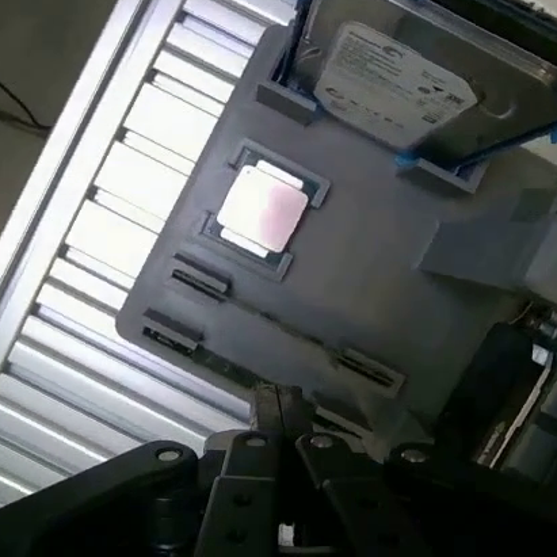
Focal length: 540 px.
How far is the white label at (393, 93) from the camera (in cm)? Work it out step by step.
Physical size ≈ 5.9 cm
Edge pixels: (328, 58), (446, 122)
Size in the image = √((446 − 328)² + (122 − 58)²) = 134 px
Distance from the camera = focal length × physical size / size in the image = 540 × 5.9 / 134 = 23.8 cm
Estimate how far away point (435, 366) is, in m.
0.311
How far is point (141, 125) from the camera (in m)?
0.323
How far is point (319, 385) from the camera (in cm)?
31.3
